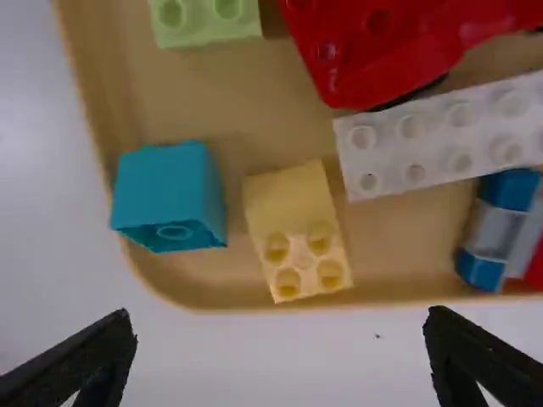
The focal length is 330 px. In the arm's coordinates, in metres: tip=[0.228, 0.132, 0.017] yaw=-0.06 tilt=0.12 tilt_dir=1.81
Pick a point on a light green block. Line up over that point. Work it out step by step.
Light green block: at (204, 17)
Where the gripper would land: (283, 267)
Gap right in the picture ≈ -0.022 m
Gap up in the picture ≈ 0.085 m
Picture right, in the arm's axes = (cos(yaw), sin(yaw)) = (cos(-0.06), sin(-0.06)) = (0.998, -0.060)
Picture up, in the arm's axes = (-sin(yaw), cos(yaw)) = (0.060, 0.998)
Move = gap right × picture right + gap up × picture up = -0.022 × (0.998, -0.060) + 0.085 × (0.060, 0.998) = (-0.017, 0.086) m
New position = tip + move = (0.228, 0.132) + (-0.017, 0.086) = (0.211, 0.218) m
Length of the move = √((-0.017)² + 0.086²) = 0.088 m
Already lined up (within 0.02 m)? 0.088 ≥ 0.02, so no
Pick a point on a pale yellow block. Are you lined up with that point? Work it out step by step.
Pale yellow block: at (301, 230)
Where the gripper would land: (283, 267)
Gap right in the picture ≈ 0.007 m
Gap up in the picture ≈ 0.016 m
Picture right, in the arm's axes = (cos(yaw), sin(yaw)) = (cos(-0.06), sin(-0.06)) = (0.998, -0.060)
Picture up, in the arm's axes = (-sin(yaw), cos(yaw)) = (0.060, 0.998)
Move = gap right × picture right + gap up × picture up = 0.007 × (0.998, -0.060) + 0.016 × (0.060, 0.998) = (0.008, 0.016) m
New position = tip + move = (0.228, 0.132) + (0.008, 0.016) = (0.236, 0.148) m
Length of the move = √(0.008² + 0.016²) = 0.018 m
Lined up (within 0.02 m)? 0.018 < 0.02, so yes
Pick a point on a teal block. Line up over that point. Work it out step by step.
Teal block: at (165, 189)
Where the gripper would land: (283, 267)
Gap right in the picture ≈ -0.041 m
Gap up in the picture ≈ 0.033 m
Picture right, in the arm's axes = (cos(yaw), sin(yaw)) = (cos(-0.06), sin(-0.06)) = (0.998, -0.060)
Picture up, in the arm's axes = (-sin(yaw), cos(yaw)) = (0.060, 0.998)
Move = gap right × picture right + gap up × picture up = -0.041 × (0.998, -0.060) + 0.033 × (0.060, 0.998) = (-0.039, 0.035) m
New position = tip + move = (0.228, 0.132) + (-0.039, 0.035) = (0.189, 0.167) m
Length of the move = √((-0.039)² + 0.035²) = 0.052 m
Already lined up (within 0.02 m)? 0.052 ≥ 0.02, so no
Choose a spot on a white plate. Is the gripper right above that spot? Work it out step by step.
White plate: at (437, 136)
Where the gripper would land: (283, 267)
Gap right in the picture ≈ 0.051 m
Gap up in the picture ≈ 0.050 m
Picture right, in the arm's axes = (cos(yaw), sin(yaw)) = (cos(-0.06), sin(-0.06)) = (0.998, -0.060)
Picture up, in the arm's axes = (-sin(yaw), cos(yaw)) = (0.060, 0.998)
Move = gap right × picture right + gap up × picture up = 0.051 × (0.998, -0.060) + 0.050 × (0.060, 0.998) = (0.054, 0.047) m
New position = tip + move = (0.228, 0.132) + (0.054, 0.047) = (0.282, 0.179) m
Length of the move = √(0.054² + 0.047²) = 0.072 m
Lined up (within 0.02 m)? 0.072 ≥ 0.02, so no
